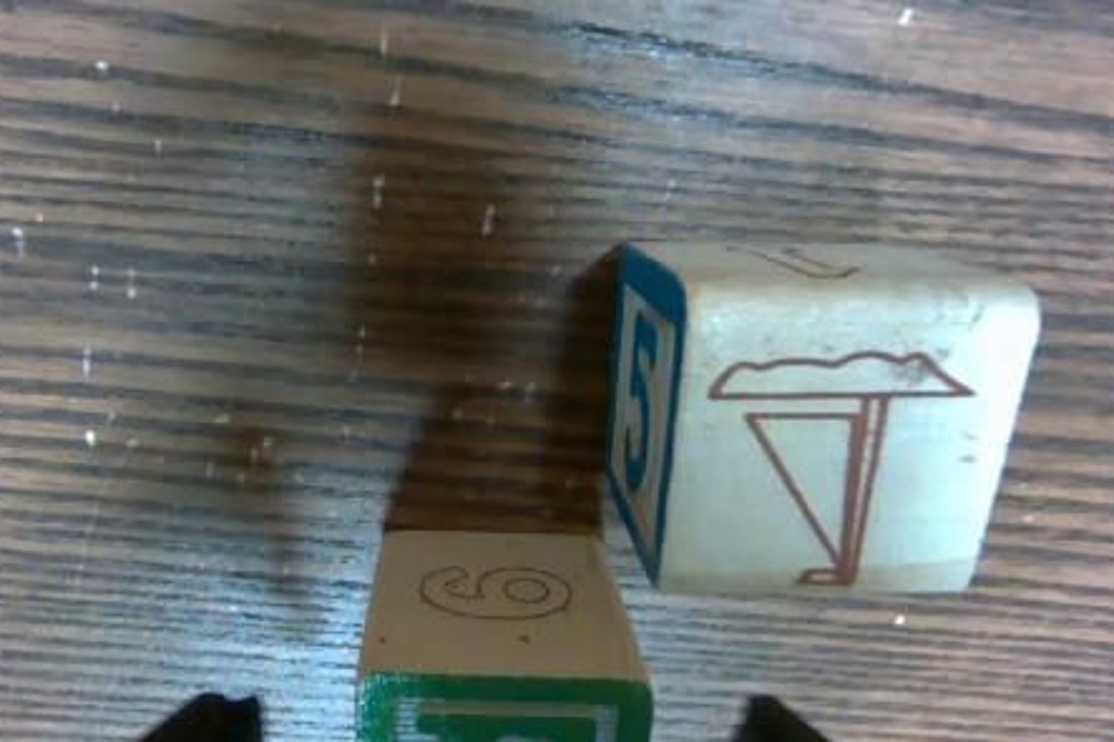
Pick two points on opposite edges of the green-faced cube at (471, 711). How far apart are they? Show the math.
True size ≈ 2.9 cm
Edges: (357, 709), (649, 716)
Size in pixels = √((649 - 357)² + (716 - 709)²) = 292 px
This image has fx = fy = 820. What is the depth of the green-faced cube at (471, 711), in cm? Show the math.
Distance = focal length × true size / size in pixels = 820 × 2.9 / 292 = 8.1 cm
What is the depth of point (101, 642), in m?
0.114
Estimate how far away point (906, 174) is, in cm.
9.2
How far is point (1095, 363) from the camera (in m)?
0.101
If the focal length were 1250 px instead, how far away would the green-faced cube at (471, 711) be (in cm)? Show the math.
Distance = focal length × true size / size in pixels = 1250 × 2.9 / 292 = 12.4 cm
